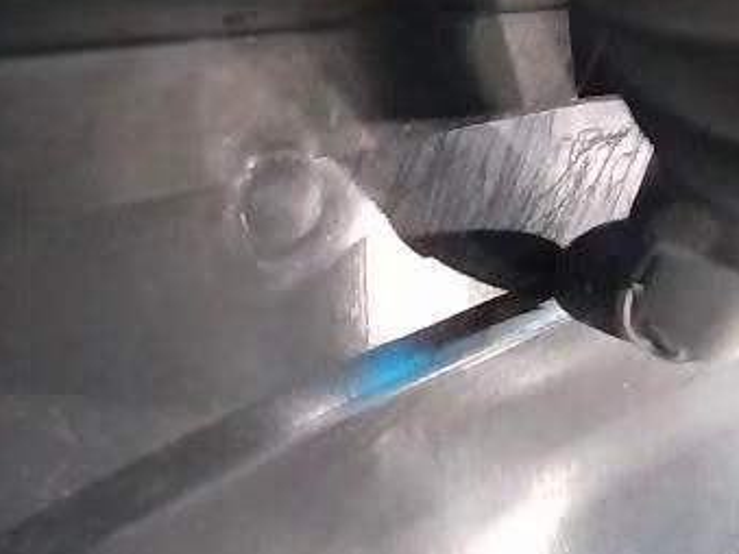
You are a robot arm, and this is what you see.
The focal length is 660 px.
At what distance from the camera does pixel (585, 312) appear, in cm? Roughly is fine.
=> 10 cm.
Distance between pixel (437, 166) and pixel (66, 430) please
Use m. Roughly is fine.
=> 0.05 m.
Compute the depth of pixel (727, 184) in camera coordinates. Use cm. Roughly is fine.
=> 6 cm.
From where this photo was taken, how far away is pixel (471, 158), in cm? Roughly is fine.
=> 8 cm.
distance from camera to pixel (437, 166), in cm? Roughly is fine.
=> 8 cm.
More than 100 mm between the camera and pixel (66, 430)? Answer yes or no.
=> No.
